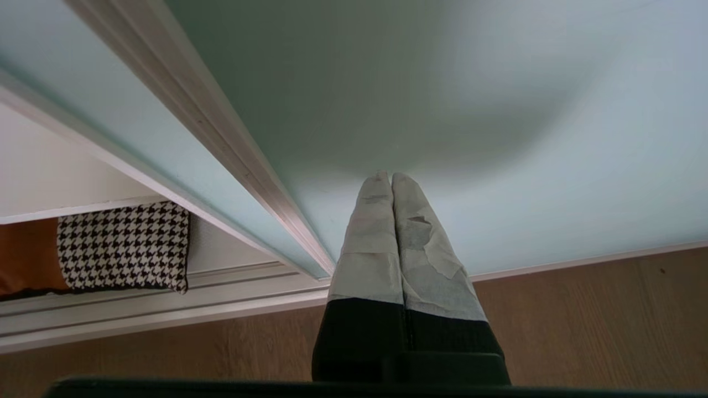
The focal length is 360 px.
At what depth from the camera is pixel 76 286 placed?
671 millimetres

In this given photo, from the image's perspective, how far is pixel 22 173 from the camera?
0.35 m

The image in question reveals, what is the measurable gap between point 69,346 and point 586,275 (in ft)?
3.94

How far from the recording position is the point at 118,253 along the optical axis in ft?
2.18

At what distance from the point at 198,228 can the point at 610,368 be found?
967 mm

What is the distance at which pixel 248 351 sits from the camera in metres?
0.79

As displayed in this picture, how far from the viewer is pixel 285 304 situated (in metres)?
0.75

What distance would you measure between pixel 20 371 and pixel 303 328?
0.62 meters

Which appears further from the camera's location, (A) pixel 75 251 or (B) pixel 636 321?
(B) pixel 636 321

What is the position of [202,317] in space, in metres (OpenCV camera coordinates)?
(-0.328, 0.248, 0.749)

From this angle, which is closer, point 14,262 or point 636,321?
point 14,262

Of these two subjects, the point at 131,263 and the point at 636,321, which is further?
the point at 636,321

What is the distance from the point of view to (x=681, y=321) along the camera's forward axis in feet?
2.68

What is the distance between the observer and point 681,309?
0.82 metres

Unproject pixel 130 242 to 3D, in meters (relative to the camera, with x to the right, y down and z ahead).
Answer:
(-0.430, 0.080, 0.668)

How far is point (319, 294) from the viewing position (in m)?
0.75

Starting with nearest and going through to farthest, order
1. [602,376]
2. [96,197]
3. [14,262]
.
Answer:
[96,197] < [14,262] < [602,376]

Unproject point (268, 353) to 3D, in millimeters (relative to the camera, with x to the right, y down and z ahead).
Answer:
(-197, 340, 787)

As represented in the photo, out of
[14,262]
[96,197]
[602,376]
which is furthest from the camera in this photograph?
[602,376]

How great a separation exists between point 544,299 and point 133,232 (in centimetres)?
89.4

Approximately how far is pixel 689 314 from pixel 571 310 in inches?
10.40

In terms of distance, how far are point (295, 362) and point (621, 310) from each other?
0.76 m

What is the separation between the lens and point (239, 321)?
80.5 cm
